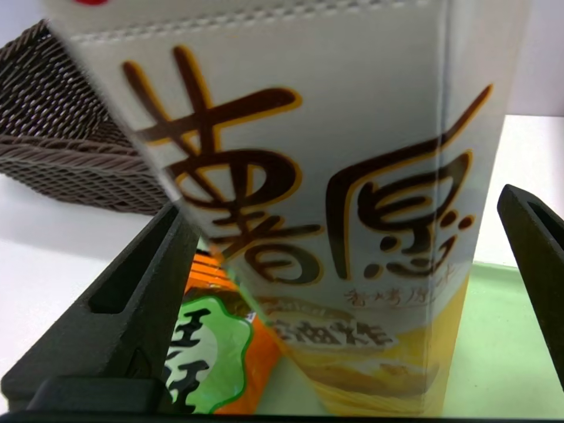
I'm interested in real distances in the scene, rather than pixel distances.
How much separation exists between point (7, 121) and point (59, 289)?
0.17 meters

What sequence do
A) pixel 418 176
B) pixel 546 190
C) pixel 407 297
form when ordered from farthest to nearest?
pixel 546 190 > pixel 407 297 > pixel 418 176

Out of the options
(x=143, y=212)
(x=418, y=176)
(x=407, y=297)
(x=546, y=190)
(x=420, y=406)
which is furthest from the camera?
(x=143, y=212)

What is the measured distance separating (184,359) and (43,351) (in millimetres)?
120

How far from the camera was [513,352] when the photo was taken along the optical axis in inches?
7.32

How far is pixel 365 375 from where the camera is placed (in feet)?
0.38

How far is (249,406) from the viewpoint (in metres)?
0.18

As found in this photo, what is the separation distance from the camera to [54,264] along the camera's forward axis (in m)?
0.32

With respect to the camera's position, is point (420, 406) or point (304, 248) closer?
point (304, 248)

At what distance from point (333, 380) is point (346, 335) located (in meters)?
0.04

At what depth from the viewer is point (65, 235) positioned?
1.109ft

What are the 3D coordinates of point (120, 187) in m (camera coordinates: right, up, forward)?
(-0.112, 0.017, 0.276)

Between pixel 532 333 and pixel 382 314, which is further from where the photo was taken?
pixel 532 333

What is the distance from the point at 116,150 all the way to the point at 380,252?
0.20 meters

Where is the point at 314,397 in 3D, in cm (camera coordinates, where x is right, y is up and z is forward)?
(1.7, -9.7, 19.7)

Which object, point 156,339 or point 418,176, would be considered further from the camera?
point 156,339

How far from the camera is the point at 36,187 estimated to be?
34.7cm

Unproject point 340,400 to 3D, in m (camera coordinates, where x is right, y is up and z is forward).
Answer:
(0.024, -0.076, 0.149)

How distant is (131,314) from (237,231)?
27 millimetres

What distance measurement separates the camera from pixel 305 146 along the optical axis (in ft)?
0.16

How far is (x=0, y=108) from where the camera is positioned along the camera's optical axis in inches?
13.88

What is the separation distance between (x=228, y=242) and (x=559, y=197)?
0.866ft

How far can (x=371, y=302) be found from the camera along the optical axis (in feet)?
0.25
